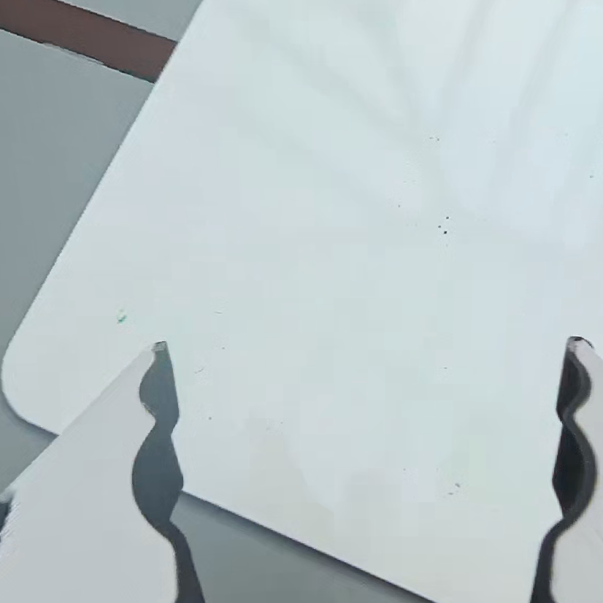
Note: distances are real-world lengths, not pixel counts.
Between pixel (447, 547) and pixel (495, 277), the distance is 0.098 metres.
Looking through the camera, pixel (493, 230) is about 0.217 metres away.
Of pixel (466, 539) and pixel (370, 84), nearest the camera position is pixel (466, 539).
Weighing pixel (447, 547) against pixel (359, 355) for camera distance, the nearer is pixel (447, 547).
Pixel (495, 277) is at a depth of 0.211 metres.
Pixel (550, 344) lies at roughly 0.200 metres from the camera.
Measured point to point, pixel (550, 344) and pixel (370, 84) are 0.123 metres apart.
